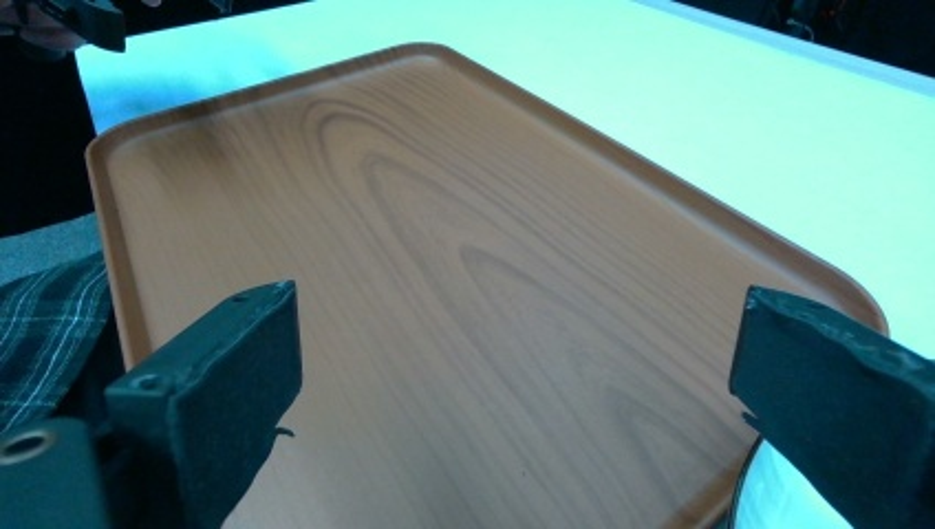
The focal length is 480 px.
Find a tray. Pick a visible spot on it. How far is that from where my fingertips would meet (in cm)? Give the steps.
Where the fingertips would meet: pixel (504, 292), depth ≈ 11.2 cm
Tray: pixel (442, 254), depth ≈ 23.9 cm
Ahead = object depth - fingertip depth = 23.9 - 11.2 = 12.7 cm
Right of the fingertips ≈ -2.1 cm
Down from the fingertips ≈ -1.1 cm
Total distance = √(ahead² + right² + down²) = √(12.7² + (-2.1)² + (-1.1)²) = 12.9 cm
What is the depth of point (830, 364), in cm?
7.0
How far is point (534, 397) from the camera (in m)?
0.18
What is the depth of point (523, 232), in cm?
24.8
